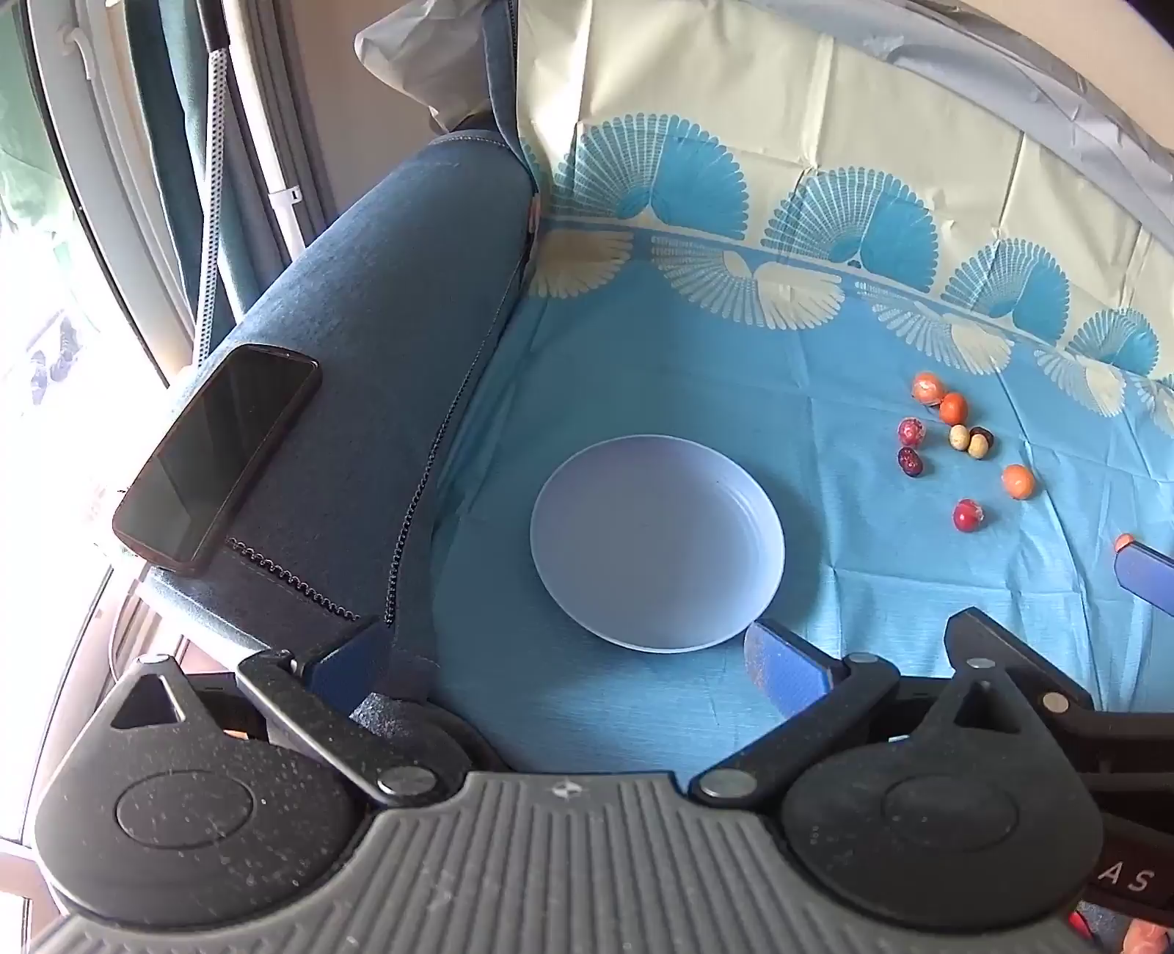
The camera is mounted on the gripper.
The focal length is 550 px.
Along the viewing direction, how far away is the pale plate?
43.1 centimetres
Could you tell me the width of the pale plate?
20.0 centimetres
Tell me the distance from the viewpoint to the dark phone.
27.3 centimetres
